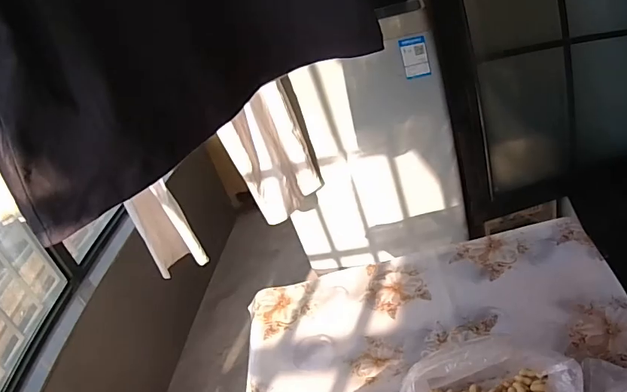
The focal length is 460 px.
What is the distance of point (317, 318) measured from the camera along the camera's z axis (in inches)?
29.52

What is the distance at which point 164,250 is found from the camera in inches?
44.62

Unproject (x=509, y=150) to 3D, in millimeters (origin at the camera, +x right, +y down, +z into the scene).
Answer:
(586, -154, 1306)

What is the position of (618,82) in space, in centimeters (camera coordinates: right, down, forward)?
(96.3, -41.0, 122.4)

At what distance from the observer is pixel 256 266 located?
73.28 inches

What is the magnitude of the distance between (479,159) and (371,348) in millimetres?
846

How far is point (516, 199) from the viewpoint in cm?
143.3

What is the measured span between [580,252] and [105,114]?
2.345ft

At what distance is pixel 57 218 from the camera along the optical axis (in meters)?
0.361

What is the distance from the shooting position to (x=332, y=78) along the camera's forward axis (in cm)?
116.4

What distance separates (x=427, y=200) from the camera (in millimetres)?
1325

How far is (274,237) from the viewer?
1.953 meters

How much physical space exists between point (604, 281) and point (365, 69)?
2.510 feet

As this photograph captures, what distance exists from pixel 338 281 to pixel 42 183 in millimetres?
570

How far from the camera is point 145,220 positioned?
1044 millimetres

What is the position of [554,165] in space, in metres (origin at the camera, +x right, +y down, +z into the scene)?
(0.775, -0.122, 1.355)
